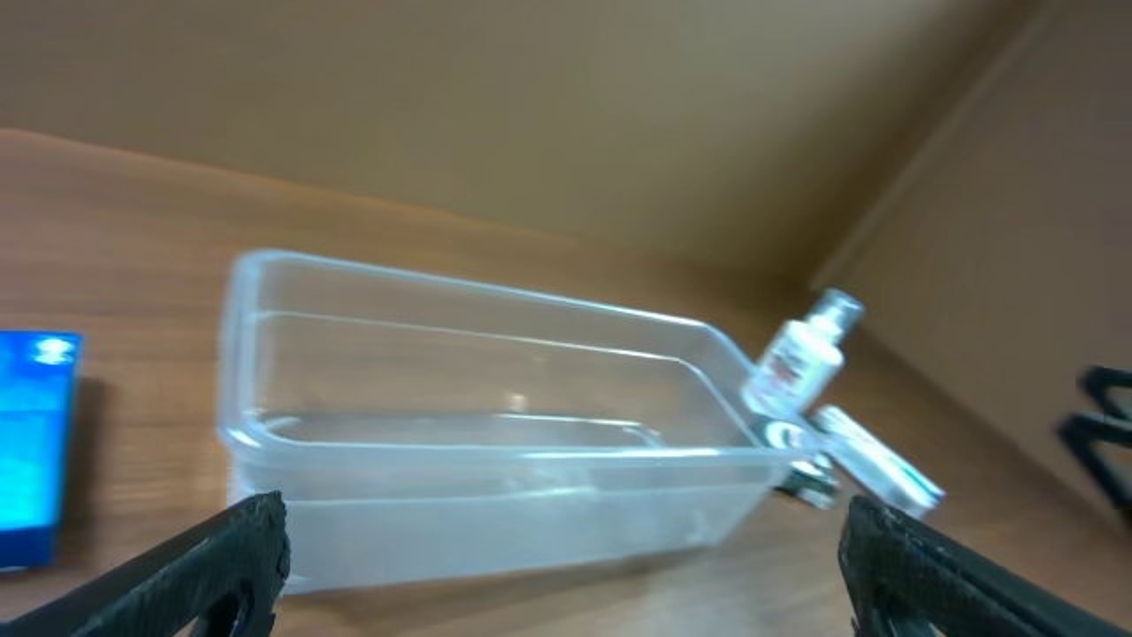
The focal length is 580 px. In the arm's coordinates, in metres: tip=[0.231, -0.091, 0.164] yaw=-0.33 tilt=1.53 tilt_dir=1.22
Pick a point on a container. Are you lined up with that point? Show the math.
Container: pixel (489, 427)
Spot straight below the gripper: below the image
Offset right in the image ≈ 0.020 m
Offset up in the image ≈ 0.234 m
Image right, in the arm's axes = (cos(yaw), sin(yaw)) = (cos(-0.33), sin(-0.33)) = (0.946, -0.324)
Image up, in the arm's axes = (-sin(yaw), cos(yaw)) = (0.324, 0.946)
Move = offset right × image right + offset up × image up = 0.020 × (0.946, -0.324) + 0.234 × (0.324, 0.946) = (0.095, 0.215) m
Target = tip + move = (0.231, -0.091) + (0.095, 0.215) = (0.326, 0.124) m
Length of the move = √(0.095² + 0.215²) = 0.235 m
Lined up (within 0.02 m)? 0.235 ≥ 0.02, so no
